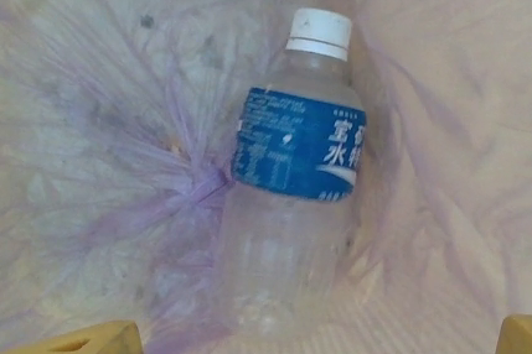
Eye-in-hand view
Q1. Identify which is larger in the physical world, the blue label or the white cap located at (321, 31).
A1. The blue label

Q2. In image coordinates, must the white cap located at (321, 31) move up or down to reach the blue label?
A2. Down

